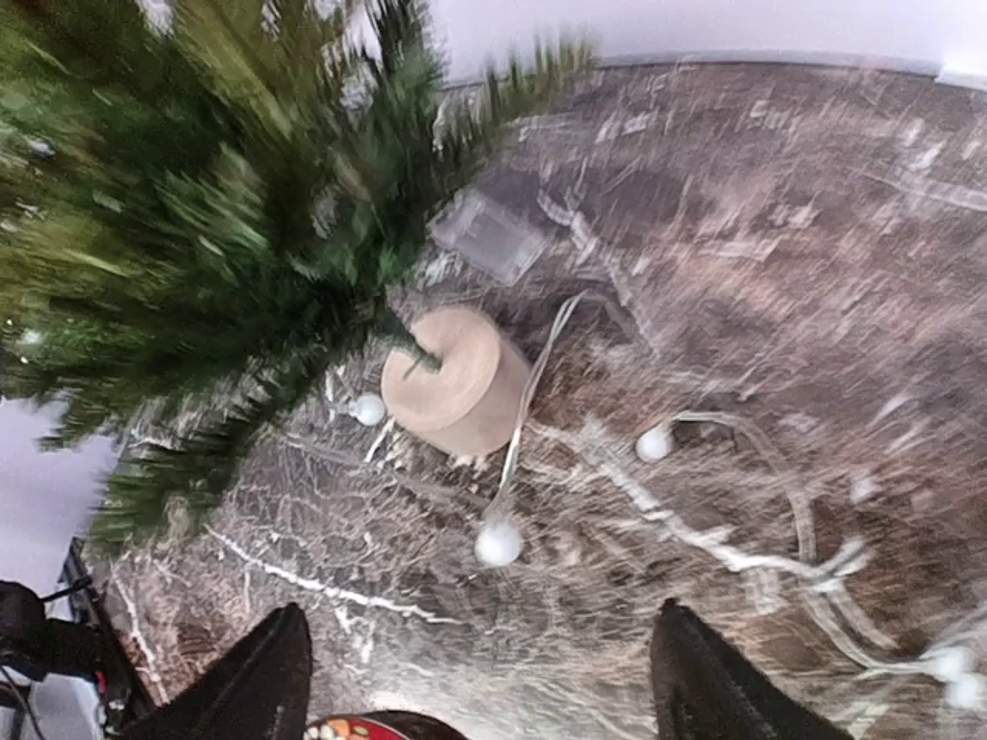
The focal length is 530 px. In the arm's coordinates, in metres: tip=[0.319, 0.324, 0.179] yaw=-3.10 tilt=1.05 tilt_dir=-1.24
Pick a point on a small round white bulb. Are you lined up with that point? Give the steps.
Small round white bulb: pixel (498, 543)
Going straight down, the gripper lands at: (642, 639)
Offset right in the picture: about -0.075 m
Offset up in the picture: about 0.059 m
Picture right, in the arm's axes = (cos(yaw), sin(yaw)) = (cos(-3.10), sin(-3.10)) = (-0.999, -0.042)
Picture up, in the arm's axes = (-sin(yaw), cos(yaw)) = (0.042, -0.999)
Move = offset right * picture right + offset up * picture up = -0.075 * (-0.999, -0.042) + 0.059 * (0.042, -0.999) = (0.077, -0.056) m
New position = tip + move = (0.319, 0.324) + (0.077, -0.056) = (0.396, 0.268) m
Length of the move = sqrt(0.077^2 + (-0.056)^2) = 0.095 m
Lined up (within 0.02 m)? 0.095 >= 0.02, so no
